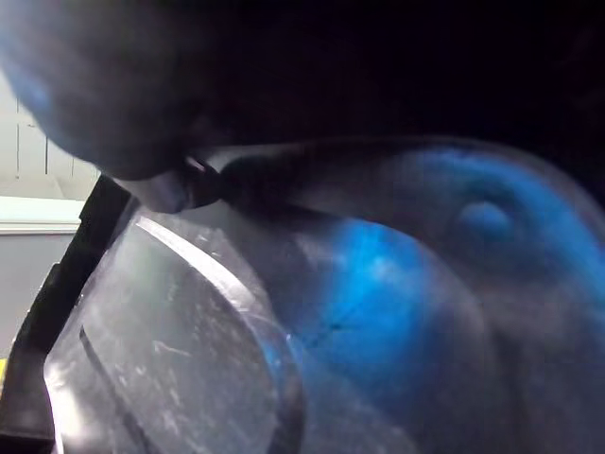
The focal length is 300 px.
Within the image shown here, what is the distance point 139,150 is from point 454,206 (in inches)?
3.47

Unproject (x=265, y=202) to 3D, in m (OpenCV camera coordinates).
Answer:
(-0.010, -0.016, 0.126)

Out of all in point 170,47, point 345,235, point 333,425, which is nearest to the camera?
point 170,47

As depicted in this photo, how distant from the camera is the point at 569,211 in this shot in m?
0.06

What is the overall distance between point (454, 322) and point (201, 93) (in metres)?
0.08

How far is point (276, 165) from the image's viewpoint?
11.8 cm

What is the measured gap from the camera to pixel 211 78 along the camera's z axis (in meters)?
0.07

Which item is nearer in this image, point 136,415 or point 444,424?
point 444,424

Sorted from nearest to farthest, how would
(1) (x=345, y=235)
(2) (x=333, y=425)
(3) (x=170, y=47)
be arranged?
(3) (x=170, y=47) → (2) (x=333, y=425) → (1) (x=345, y=235)

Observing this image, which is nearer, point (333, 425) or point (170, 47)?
point (170, 47)

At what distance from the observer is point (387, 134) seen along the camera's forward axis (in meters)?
0.09

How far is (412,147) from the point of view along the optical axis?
0.08 m

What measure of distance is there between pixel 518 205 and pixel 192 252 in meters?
0.11

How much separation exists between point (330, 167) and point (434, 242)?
1.89 inches

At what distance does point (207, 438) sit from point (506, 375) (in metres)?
0.09

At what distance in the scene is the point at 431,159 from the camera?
0.08 metres

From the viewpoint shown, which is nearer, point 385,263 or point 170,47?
point 170,47

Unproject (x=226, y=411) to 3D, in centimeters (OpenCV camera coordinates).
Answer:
(-2.0, 5.7, 10.0)

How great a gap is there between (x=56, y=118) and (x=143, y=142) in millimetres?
23

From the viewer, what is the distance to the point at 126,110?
2.75 inches

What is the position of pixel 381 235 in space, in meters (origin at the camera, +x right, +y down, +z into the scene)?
(0.028, -0.001, 0.090)

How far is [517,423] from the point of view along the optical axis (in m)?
0.06

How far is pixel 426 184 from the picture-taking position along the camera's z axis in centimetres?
8.1
